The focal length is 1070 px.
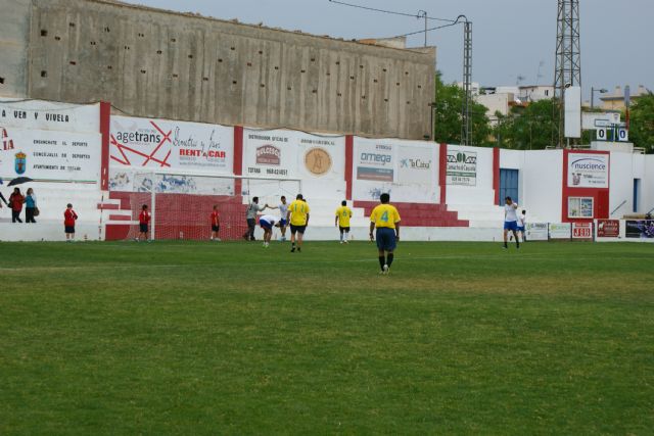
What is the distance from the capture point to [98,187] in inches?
1954

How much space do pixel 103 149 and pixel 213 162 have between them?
6925 mm

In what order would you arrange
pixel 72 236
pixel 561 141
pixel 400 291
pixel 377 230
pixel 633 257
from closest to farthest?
pixel 400 291 < pixel 377 230 < pixel 633 257 < pixel 72 236 < pixel 561 141

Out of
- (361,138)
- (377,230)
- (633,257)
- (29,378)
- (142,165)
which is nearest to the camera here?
(29,378)

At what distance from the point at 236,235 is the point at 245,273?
26551 millimetres

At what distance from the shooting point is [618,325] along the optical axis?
14125 mm

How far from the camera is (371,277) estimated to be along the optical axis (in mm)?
22203

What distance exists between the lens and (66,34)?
2226 inches

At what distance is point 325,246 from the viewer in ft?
135

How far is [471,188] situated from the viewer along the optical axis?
67.4 m

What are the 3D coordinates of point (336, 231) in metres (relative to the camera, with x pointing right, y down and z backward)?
(0.47, 0.64, -52.00)

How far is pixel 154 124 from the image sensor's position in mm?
53219

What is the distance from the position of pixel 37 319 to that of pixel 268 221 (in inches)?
1086

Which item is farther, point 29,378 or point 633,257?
point 633,257

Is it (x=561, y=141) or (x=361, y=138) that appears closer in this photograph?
(x=361, y=138)

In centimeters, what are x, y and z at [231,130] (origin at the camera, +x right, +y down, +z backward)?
(-505, -465, -5666)

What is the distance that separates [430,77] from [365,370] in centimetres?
6507

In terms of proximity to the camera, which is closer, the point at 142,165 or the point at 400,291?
the point at 400,291

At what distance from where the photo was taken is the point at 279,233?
50656mm

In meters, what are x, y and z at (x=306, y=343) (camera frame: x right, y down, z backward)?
(-0.23, 1.40, -11.91)

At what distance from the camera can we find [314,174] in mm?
60000

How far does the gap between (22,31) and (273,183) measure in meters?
15.1

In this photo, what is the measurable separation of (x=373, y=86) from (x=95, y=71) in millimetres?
20000
